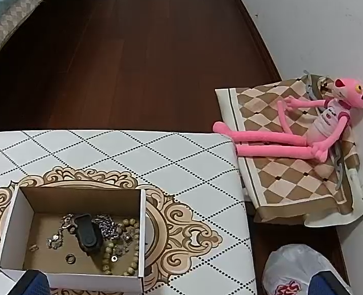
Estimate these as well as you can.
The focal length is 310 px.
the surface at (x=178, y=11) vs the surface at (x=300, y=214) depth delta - 118.6 cm
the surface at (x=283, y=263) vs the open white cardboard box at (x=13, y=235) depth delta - 40.0 cm
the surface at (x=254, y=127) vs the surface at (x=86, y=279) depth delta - 57.5 cm
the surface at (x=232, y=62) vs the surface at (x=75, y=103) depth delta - 30.2 cm
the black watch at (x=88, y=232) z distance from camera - 36.4 cm
